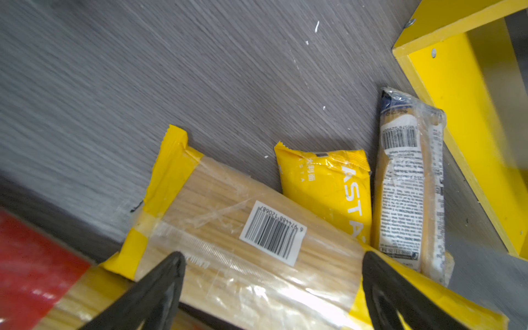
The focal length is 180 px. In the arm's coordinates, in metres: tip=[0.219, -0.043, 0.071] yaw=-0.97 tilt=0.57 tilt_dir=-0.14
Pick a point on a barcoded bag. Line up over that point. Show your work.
Barcoded bag: pixel (228, 217)
Where the gripper would land: (253, 241)
Gap right in the picture ~ -0.014 m
Gap up in the picture ~ 0.015 m
Picture right, in the arm's axes = (cos(yaw), sin(yaw)) = (cos(-0.97), sin(-0.97)) = (0.565, -0.825)
Picture up, in the arm's axes = (-sin(yaw), cos(yaw)) = (0.825, 0.565)
Move = gap right * picture right + gap up * picture up = -0.014 * (0.565, -0.825) + 0.015 * (0.825, 0.565) = (0.004, 0.020) m
Goal = tip + move = (0.219, -0.043) + (0.004, 0.020) = (0.223, -0.023) m
Distance to move = sqrt(0.004**2 + 0.020**2) = 0.02040 m
Lined up before the move (within 0.02 m)? 0.02040 >= 0.02, so no
